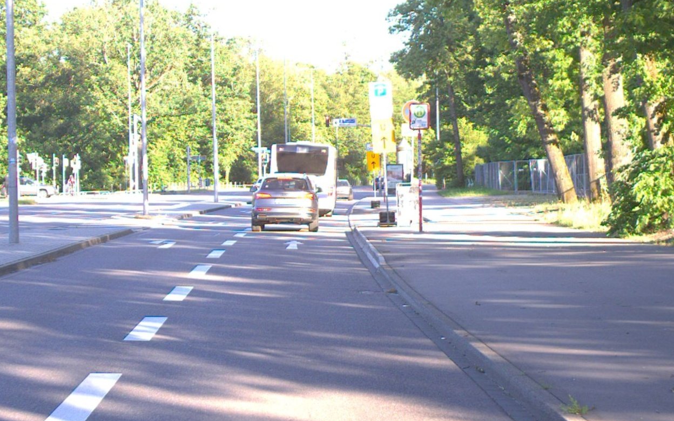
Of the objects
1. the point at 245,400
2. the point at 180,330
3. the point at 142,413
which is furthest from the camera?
the point at 180,330

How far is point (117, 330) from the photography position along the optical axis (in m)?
18.0

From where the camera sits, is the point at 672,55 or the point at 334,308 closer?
the point at 334,308

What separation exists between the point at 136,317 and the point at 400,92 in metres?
30.7

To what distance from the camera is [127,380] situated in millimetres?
13712

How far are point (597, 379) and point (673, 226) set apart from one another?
76.2ft

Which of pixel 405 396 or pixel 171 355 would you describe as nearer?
pixel 405 396

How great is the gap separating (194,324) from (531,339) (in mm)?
4208

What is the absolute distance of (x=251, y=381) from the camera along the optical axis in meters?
13.8

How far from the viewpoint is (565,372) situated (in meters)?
13.5

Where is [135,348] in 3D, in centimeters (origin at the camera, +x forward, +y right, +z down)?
(1617, -177, 121)

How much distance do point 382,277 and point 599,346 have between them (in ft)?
41.5

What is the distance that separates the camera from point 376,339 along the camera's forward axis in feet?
57.2

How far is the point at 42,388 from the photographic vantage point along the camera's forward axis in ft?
43.4

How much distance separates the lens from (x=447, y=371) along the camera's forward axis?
48.3 feet

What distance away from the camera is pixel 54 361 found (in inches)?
590

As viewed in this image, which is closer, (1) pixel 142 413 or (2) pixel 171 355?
(1) pixel 142 413

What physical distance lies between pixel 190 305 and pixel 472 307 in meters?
3.51

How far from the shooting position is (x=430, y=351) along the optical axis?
53.3 feet

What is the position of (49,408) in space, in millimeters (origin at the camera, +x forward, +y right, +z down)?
(12048, -1877, 1289)

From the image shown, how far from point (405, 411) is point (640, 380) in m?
1.71

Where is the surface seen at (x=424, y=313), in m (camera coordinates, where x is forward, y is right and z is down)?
(20.66, 0.97, 1.14)

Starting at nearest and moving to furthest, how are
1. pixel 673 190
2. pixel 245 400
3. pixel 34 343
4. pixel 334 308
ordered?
pixel 245 400 < pixel 34 343 < pixel 334 308 < pixel 673 190
